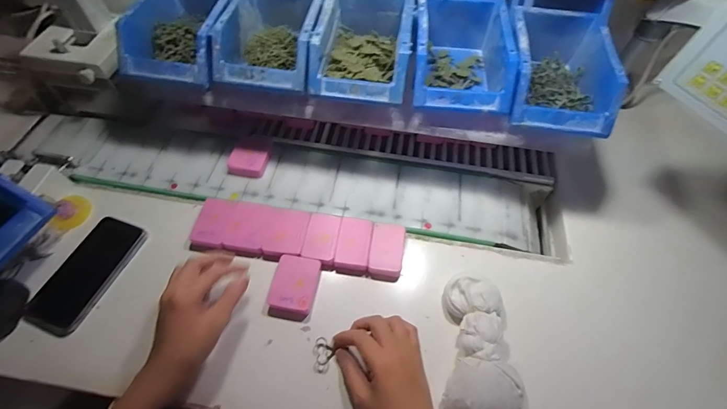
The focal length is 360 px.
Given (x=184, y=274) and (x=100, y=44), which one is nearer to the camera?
(x=184, y=274)

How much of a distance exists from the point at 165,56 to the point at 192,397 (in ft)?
1.455

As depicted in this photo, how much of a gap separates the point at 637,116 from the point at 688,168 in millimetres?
129

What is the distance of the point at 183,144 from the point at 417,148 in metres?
0.373

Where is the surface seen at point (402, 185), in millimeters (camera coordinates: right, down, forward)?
(59, -28, 549)

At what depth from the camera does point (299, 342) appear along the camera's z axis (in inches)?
17.04

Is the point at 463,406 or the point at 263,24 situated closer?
the point at 463,406

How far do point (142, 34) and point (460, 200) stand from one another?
506mm

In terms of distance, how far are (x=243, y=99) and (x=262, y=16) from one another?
0.154 m

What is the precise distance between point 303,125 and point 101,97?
366 mm

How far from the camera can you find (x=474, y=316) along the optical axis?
1.393 feet

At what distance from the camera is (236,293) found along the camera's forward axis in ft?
1.320

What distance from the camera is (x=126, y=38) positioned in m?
0.473

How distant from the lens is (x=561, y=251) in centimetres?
51.2

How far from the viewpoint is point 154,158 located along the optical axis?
1.843ft

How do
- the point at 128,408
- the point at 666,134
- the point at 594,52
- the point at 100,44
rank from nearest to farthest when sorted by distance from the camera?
the point at 128,408, the point at 594,52, the point at 100,44, the point at 666,134

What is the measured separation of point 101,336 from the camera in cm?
43.5

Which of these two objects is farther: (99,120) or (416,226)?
(99,120)

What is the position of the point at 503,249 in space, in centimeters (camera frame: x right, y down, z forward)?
(19.5, 6.3, 50.3)

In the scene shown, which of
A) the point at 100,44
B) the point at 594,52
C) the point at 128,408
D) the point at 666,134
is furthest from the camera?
the point at 666,134

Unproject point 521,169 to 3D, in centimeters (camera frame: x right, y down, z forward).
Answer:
(25.5, -5.6, 58.5)

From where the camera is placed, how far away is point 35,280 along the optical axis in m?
0.469

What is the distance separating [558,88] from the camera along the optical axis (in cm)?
50.3
